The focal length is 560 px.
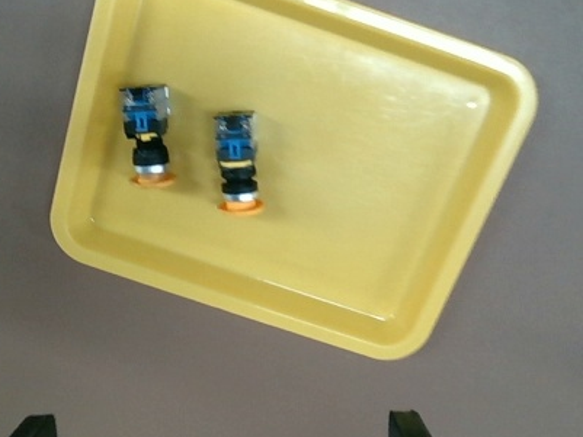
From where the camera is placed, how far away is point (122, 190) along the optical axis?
0.47 m

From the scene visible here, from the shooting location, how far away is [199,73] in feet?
1.46

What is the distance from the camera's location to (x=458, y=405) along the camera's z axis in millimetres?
527

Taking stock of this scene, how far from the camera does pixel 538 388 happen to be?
51.9 centimetres

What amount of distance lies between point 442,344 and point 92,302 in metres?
0.32

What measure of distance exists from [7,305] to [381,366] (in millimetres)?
351

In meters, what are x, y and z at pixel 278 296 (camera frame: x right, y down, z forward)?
(-0.012, 0.068, 0.491)

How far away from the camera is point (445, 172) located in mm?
462

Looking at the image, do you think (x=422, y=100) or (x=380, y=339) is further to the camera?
(x=380, y=339)

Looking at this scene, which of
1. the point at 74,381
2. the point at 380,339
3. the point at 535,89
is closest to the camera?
the point at 535,89

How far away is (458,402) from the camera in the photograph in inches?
20.72

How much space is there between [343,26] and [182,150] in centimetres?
16.1

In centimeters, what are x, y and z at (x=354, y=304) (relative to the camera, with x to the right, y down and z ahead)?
(5.5, 7.6, 50.1)

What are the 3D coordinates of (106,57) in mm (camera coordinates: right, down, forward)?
(-140, -122, 418)

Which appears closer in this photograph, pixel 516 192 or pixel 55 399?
pixel 516 192

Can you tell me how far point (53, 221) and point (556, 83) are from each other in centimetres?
41.3

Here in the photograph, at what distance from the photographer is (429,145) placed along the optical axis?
1.495 ft

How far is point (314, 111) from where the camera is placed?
45.0 cm

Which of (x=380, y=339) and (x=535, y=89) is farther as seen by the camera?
(x=380, y=339)

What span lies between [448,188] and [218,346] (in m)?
0.25

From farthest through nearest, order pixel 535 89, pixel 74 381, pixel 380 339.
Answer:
1. pixel 74 381
2. pixel 380 339
3. pixel 535 89

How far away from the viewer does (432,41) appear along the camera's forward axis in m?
0.41

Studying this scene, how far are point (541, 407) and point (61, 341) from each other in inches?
17.70
